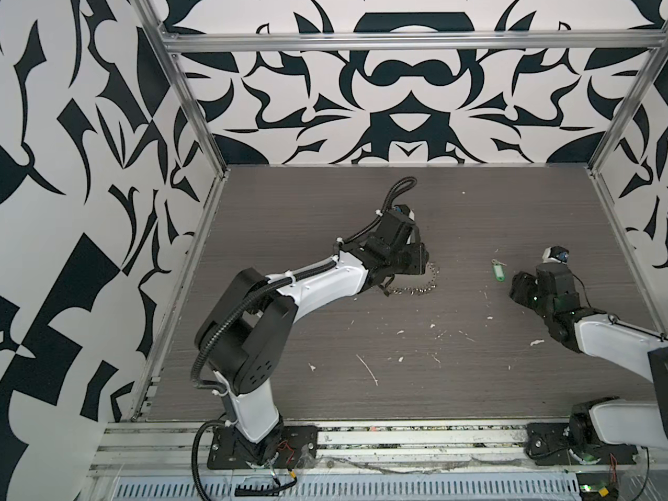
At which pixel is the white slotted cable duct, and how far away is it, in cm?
(479, 488), 71.8 cm
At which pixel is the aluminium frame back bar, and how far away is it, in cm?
(167, 42), 94.9 cm
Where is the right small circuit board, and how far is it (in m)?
(599, 492), 0.715 m
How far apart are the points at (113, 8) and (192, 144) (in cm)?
40.2
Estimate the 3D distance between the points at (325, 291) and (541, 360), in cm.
55.6
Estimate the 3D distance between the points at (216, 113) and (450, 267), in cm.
78.6
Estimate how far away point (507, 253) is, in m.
1.048
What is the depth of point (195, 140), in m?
1.157
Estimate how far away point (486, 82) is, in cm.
108.2
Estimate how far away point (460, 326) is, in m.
0.913
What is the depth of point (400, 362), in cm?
86.3
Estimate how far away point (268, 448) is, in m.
0.660
